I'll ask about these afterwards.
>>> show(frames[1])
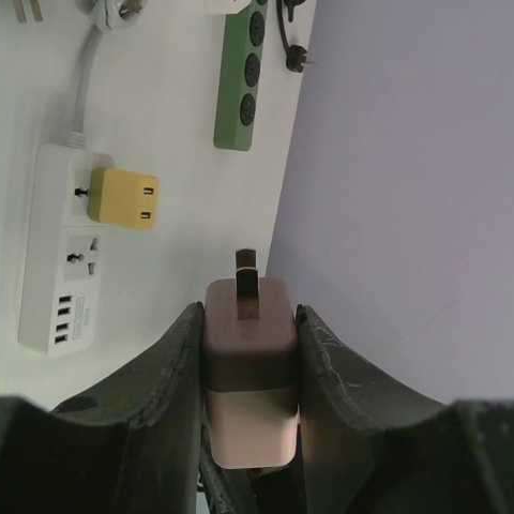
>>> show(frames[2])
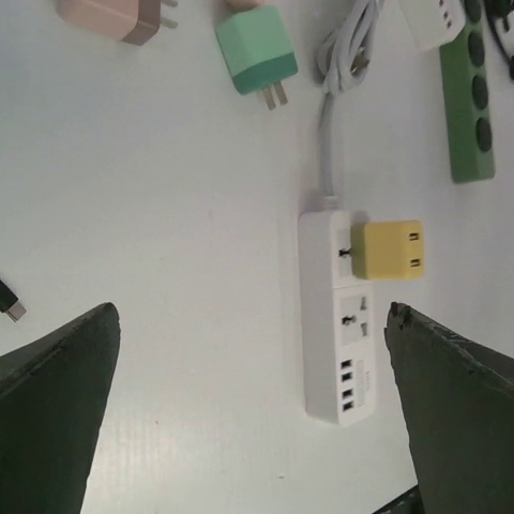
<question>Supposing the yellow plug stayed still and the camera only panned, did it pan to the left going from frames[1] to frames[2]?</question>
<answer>Yes.</answer>
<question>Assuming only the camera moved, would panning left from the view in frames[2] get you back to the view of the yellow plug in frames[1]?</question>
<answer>No.</answer>
